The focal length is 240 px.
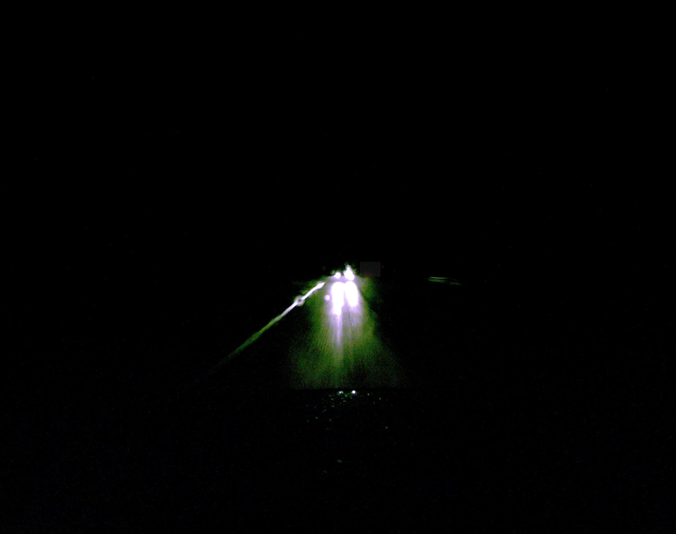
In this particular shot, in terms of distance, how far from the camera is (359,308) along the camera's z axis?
31.4 ft

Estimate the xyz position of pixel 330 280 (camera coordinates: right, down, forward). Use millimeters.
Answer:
(-1188, 1428, 30083)

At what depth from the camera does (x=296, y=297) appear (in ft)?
40.8

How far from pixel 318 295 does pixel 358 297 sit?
2855 millimetres

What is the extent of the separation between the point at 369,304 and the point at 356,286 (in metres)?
10.1

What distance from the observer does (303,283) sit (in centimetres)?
2170

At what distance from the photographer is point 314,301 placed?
1218cm

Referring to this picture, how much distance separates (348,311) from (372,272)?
105 feet

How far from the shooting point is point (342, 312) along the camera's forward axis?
29.6ft

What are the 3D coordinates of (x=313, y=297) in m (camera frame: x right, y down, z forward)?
(-1.50, 1.60, 13.80)

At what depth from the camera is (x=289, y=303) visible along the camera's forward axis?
10.1m

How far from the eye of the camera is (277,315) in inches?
306

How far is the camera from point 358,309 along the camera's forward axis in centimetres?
944

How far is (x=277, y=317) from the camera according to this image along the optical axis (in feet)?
25.3

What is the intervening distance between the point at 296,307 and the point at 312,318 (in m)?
2.39

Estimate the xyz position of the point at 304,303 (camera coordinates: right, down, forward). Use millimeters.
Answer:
(-1704, 1637, 11555)
